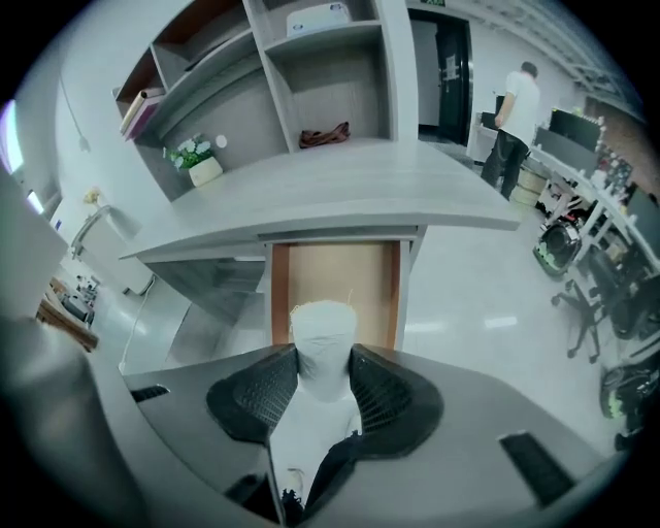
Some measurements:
From this vantage point, how far off is the small flower pot near (x=203, y=164), in mm? A rough figure will do. Number only.
=> 400
From this vantage point, how far off is the desk drawer near (x=336, y=278), in mm? A rough figure will do. Number only.
=> 245
From this vantage point, how far off is the spot at (x=324, y=380), in mm? A rough figure will do. Number only.
=> 100
From this vantage point, how far off is the spot at (x=295, y=215), in mm? A rough figure will do. Number only.
=> 132
From this vantage point, how far off is the spot at (x=468, y=327), in mm? A rough figure will do. Number only.
=> 572
